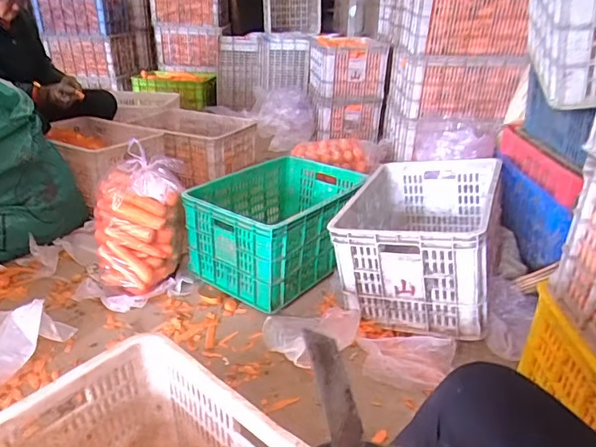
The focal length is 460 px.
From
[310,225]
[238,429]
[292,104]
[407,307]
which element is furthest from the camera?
[292,104]

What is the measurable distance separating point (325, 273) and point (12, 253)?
0.945 m

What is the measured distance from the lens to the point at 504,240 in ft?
4.596

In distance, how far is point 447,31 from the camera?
190.6cm

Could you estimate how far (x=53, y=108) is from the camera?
1.812 metres

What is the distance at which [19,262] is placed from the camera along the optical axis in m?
1.345

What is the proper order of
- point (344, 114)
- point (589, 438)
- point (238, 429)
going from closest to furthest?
point (589, 438) → point (238, 429) → point (344, 114)

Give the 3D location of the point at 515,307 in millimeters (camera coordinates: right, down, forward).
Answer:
(520, 202, 1126)

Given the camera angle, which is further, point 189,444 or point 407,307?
point 407,307

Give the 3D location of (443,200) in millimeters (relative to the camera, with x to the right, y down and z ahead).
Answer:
(456, -72, 1462)

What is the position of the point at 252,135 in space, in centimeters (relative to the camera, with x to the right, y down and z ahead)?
(-20.4, -39.3, 204.0)

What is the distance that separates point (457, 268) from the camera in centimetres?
100.2

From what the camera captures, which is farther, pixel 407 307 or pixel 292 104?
pixel 292 104

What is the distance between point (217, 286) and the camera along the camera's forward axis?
4.228 feet

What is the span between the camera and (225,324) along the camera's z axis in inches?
45.81

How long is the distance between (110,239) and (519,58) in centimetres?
168.6

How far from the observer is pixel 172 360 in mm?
686

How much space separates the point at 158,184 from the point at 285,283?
436mm

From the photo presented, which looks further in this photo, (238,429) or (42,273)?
(42,273)

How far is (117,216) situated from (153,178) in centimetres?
14.3

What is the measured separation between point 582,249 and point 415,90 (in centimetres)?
137.2

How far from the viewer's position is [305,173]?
1.575m

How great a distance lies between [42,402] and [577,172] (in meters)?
1.265
